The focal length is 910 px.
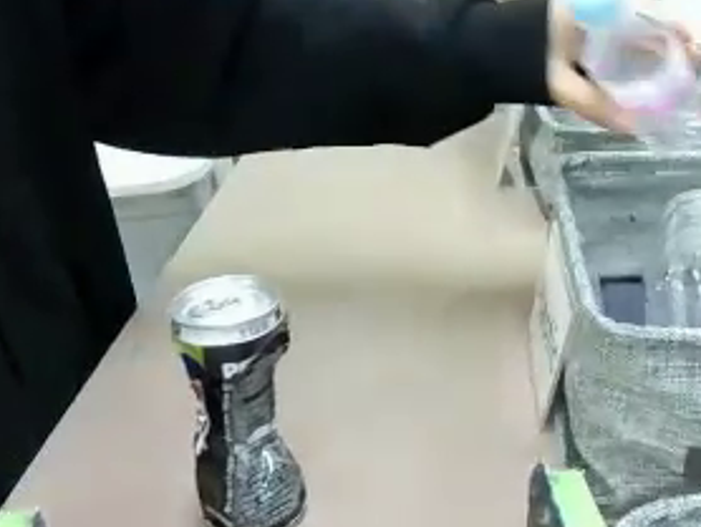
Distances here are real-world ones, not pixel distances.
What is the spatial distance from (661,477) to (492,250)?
350 mm

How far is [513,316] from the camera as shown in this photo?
0.645 meters

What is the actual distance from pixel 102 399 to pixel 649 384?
0.380 metres

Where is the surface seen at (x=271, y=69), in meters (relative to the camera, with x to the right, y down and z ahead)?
(-0.057, -0.144, 0.666)

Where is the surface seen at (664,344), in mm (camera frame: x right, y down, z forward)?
(138, 35, 385)

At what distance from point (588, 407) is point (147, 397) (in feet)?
1.027

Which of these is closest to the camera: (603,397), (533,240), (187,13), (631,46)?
(603,397)

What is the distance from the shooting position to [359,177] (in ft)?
3.091

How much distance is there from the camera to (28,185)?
59.5cm

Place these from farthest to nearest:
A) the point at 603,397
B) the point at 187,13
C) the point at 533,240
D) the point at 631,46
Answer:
the point at 533,240 > the point at 187,13 > the point at 631,46 > the point at 603,397

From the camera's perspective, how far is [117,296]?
2.334 ft

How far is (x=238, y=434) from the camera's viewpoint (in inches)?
17.26

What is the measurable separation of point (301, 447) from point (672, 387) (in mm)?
234

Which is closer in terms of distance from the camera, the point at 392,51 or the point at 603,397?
the point at 603,397

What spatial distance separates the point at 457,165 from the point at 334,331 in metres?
0.341

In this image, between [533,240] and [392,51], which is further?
[533,240]

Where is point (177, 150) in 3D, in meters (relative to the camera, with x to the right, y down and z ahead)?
(-0.139, -0.092, 0.726)

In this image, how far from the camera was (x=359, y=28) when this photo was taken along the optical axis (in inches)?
25.54

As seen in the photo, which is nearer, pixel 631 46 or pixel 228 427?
pixel 228 427

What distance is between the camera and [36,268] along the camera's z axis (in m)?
0.605

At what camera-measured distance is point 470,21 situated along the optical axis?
25.20 inches

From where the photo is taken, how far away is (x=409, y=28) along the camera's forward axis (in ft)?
2.116

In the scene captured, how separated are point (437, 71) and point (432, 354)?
20.1 centimetres
